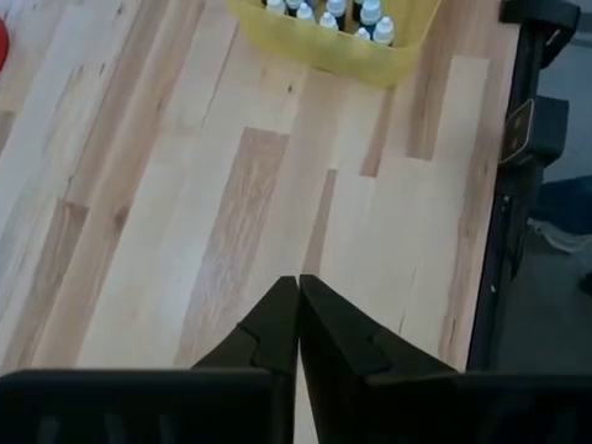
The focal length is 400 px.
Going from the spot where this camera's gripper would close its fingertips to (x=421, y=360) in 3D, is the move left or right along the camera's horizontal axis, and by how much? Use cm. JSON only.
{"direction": "right", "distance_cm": 1.9}

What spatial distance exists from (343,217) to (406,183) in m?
0.06

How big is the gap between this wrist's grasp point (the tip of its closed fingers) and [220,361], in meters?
0.05

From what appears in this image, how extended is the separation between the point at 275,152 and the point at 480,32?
22.9 cm

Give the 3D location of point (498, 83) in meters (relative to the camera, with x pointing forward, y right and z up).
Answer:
(0.383, 0.186, 0.128)

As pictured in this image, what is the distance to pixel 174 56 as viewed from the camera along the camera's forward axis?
42.5cm

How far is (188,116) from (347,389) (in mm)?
385

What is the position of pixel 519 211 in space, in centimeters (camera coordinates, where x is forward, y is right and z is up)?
(34.8, 18.6, 0.9)

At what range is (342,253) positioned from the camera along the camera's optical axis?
353mm

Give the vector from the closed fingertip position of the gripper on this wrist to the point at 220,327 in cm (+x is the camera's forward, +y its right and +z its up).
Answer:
(23.4, -6.7, -7.2)

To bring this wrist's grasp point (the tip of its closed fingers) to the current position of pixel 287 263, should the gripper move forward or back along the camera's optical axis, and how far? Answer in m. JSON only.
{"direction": "forward", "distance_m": 0.244}

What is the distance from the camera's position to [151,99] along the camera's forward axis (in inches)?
16.26

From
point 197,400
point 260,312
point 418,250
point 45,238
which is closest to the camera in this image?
point 197,400

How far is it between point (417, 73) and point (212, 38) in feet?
0.71

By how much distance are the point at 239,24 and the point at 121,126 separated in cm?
16.8

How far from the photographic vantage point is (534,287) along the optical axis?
3.305 feet

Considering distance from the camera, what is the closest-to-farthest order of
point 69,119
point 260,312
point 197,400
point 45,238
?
point 197,400 → point 260,312 → point 45,238 → point 69,119

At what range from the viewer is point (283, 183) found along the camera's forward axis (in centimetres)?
37.5

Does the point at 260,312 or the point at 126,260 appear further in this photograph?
the point at 126,260

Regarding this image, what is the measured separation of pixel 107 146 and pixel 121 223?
0.09 metres

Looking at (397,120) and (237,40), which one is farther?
(237,40)

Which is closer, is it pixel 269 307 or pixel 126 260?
pixel 269 307

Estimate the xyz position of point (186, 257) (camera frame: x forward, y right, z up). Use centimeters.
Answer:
(36.3, -10.1, -3.3)

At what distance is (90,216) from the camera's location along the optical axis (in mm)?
383

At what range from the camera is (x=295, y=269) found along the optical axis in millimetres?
352

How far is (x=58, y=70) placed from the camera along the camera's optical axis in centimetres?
43.5

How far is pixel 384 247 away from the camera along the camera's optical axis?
35.1 cm
